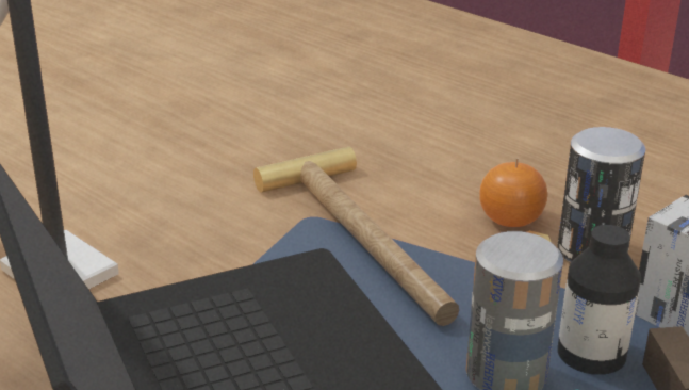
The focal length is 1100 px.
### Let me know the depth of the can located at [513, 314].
32.7 inches

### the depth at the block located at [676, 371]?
33.5 inches

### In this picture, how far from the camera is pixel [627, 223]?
40.0 inches

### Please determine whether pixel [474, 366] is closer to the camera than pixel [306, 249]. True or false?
true

